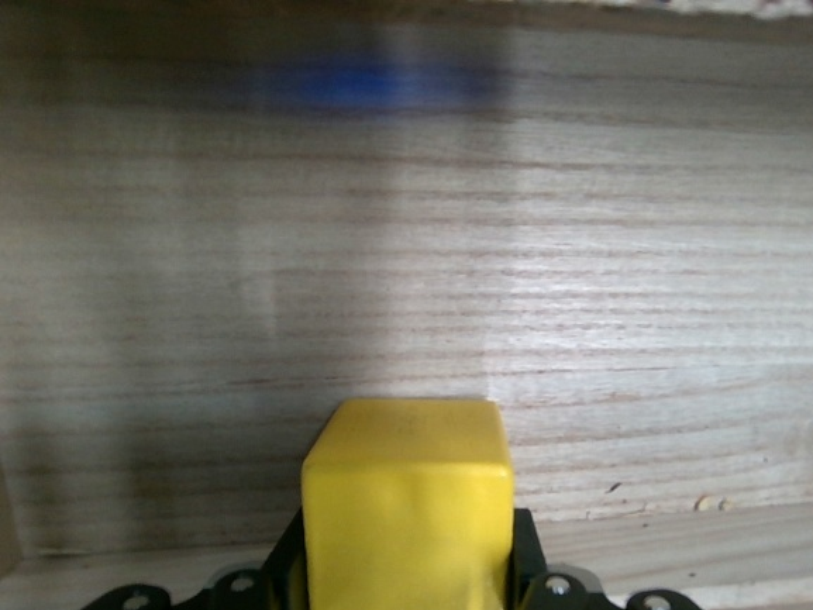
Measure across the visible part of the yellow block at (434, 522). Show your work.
Actual size ≈ 4.8 cm
Edges: (305, 522), (512, 522)
Size in the image = 512 − 305 = 207 px
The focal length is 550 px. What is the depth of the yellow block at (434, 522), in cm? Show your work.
Depth = focal length × actual size / size in the image = 550 × 4.8 / 207 = 12.8 cm
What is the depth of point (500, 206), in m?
0.156
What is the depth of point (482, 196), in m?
0.155
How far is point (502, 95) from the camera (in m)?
0.149
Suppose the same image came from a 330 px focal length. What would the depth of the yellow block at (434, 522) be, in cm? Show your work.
Depth = focal length × actual size / size in the image = 330 × 4.8 / 207 = 7.7 cm
